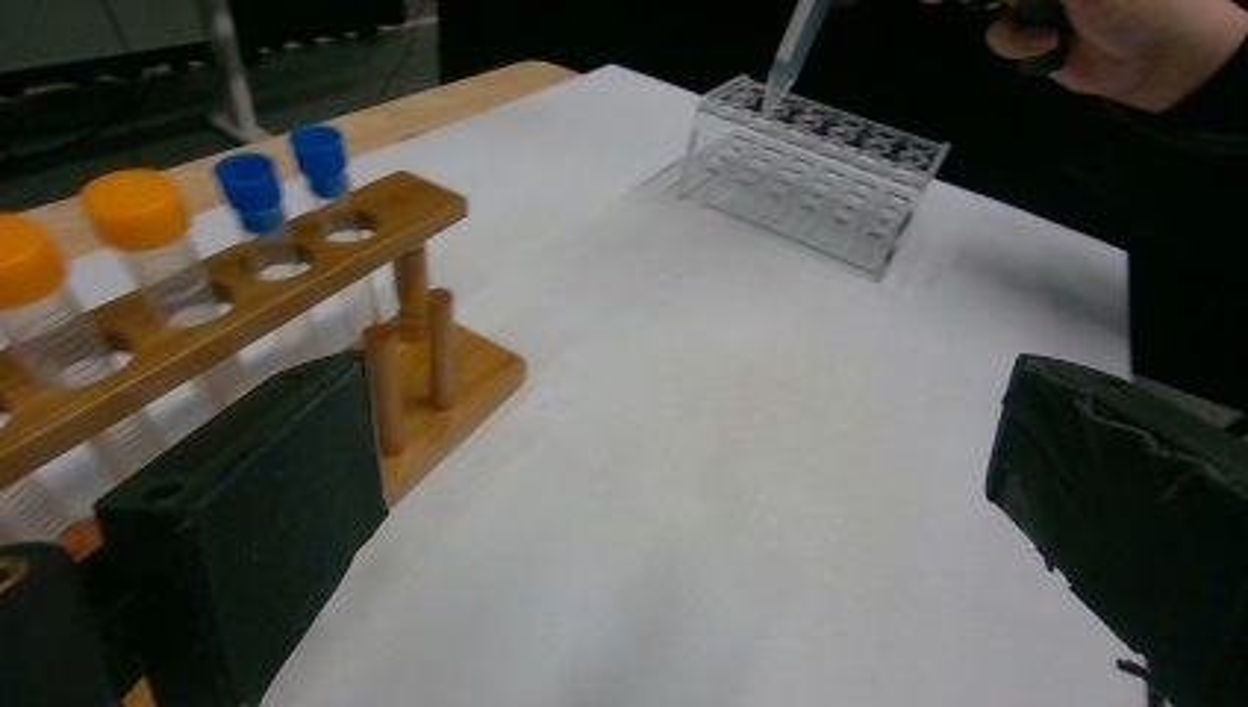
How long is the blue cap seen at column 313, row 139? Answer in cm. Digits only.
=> 2.3
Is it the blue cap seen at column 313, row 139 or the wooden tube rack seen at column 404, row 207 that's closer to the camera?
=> blue cap
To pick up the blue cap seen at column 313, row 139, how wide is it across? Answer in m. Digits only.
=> 0.014
